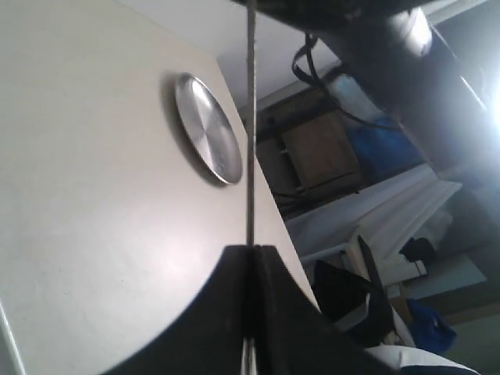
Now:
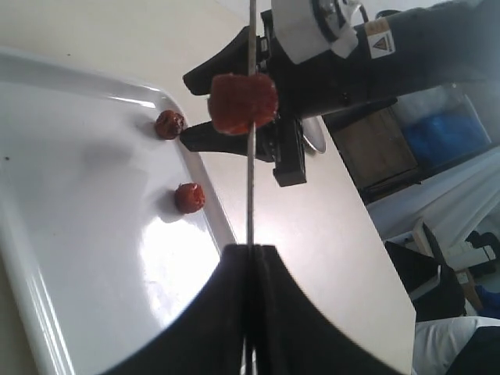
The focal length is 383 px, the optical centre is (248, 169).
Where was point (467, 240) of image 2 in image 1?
[401, 251]
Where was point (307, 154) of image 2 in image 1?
[213, 185]
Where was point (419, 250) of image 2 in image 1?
[351, 266]
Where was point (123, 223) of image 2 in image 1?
out of view
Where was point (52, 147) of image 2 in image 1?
out of view
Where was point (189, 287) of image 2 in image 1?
out of view
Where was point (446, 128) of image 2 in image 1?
[389, 134]
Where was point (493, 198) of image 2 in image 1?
[427, 211]
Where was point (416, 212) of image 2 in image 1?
[354, 221]
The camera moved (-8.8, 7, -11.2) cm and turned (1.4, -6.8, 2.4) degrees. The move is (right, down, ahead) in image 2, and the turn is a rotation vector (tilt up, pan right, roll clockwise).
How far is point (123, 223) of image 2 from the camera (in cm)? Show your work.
Same point in image 1: out of view, so can't triangulate
Depth: about 25.4 cm
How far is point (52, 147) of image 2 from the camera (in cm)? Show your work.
Same point in image 1: out of view, so can't triangulate
Depth: about 23.4 cm
